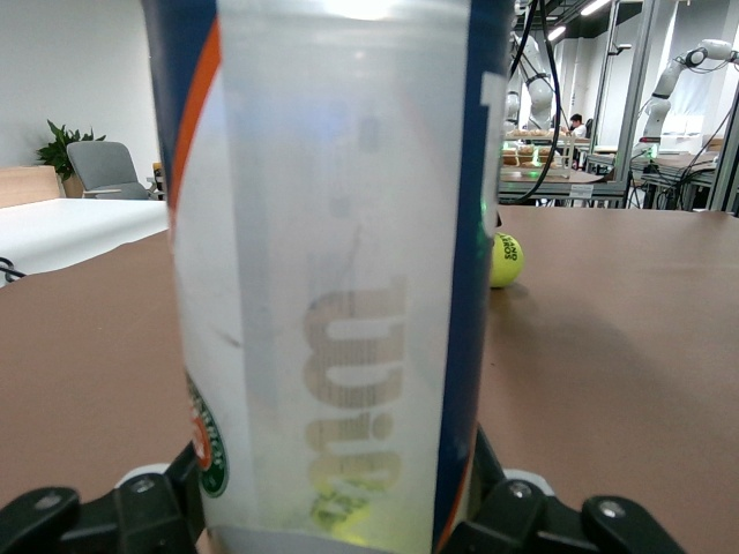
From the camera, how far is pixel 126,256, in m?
Approximately 0.667 m
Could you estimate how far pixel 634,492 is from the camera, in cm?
Approximately 23.7 cm
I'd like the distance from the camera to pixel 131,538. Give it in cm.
Approximately 8.4 cm
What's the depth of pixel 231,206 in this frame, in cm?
Approximately 7.4 cm
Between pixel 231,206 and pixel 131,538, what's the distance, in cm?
Approximately 6.6 cm
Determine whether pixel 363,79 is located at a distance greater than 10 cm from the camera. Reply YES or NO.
NO
